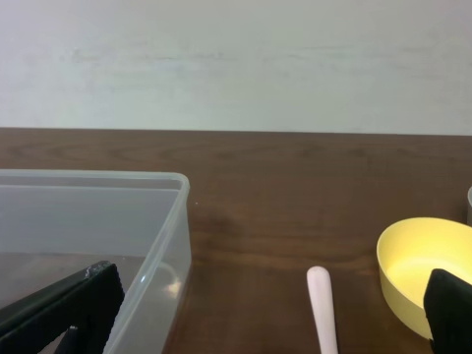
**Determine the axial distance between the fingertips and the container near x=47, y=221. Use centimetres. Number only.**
21.5

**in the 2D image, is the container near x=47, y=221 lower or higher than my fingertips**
higher

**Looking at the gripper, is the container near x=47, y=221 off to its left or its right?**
left

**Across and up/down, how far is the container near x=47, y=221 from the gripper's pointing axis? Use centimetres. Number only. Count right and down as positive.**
-23.9, 11.5

